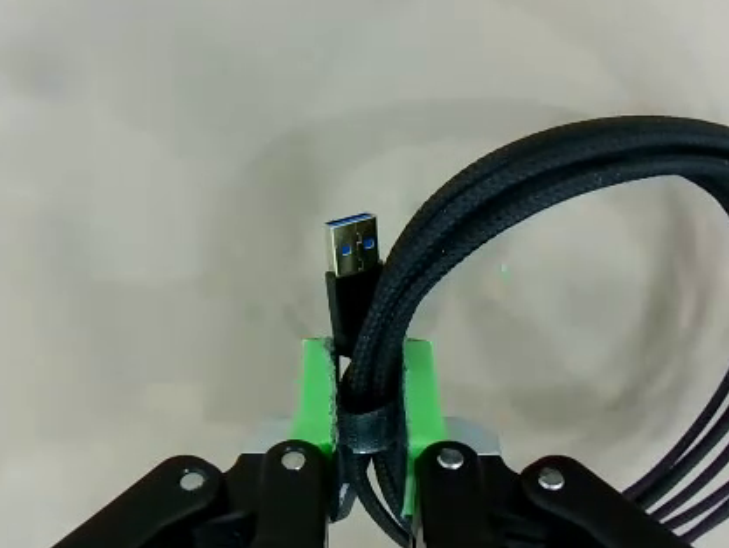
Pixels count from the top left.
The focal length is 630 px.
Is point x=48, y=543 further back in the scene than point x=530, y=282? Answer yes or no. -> yes
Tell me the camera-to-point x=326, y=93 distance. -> ~6.9in
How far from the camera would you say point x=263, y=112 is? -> ~7.0in
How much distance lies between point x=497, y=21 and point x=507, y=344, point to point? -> ~3.9in
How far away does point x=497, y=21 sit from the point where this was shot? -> ~6.5in
